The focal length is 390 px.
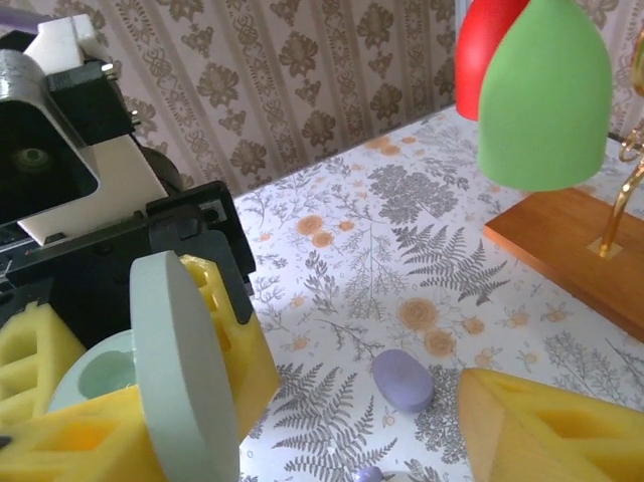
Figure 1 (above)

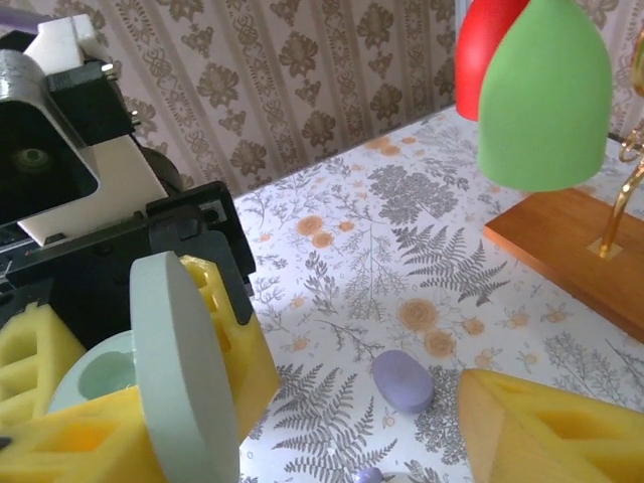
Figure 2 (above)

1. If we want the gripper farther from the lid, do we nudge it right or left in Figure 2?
right
